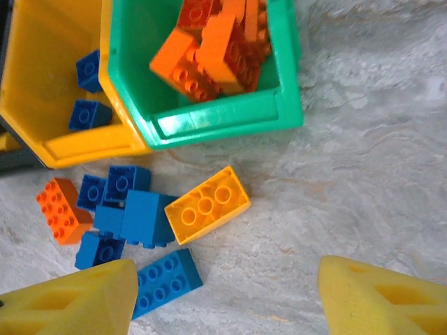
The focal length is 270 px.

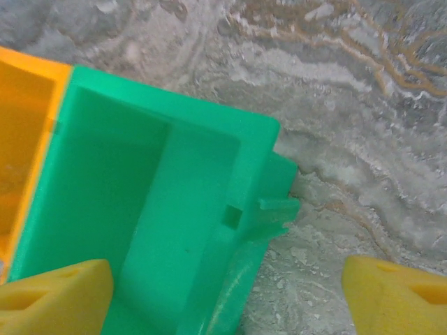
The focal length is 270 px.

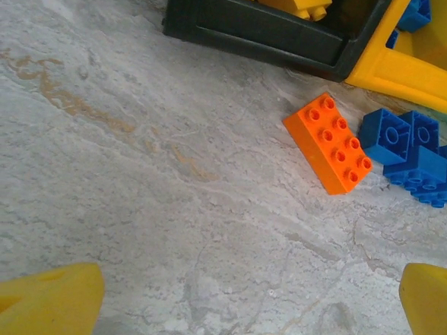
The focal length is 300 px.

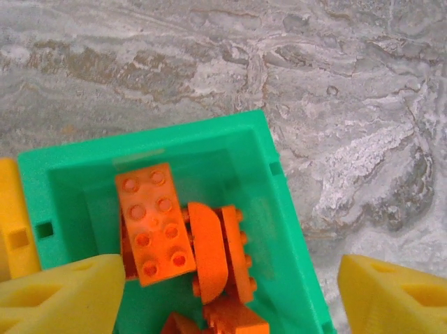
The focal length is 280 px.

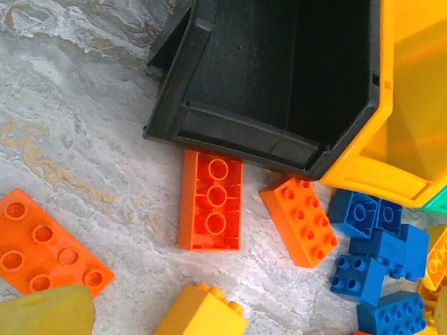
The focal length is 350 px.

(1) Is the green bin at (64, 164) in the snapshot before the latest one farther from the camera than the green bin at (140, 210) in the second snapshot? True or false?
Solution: false
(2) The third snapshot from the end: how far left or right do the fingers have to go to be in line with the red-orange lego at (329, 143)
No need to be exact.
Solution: 5 centimetres right
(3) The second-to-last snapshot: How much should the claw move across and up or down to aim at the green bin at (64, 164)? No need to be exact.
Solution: 7 centimetres left; 2 centimetres up
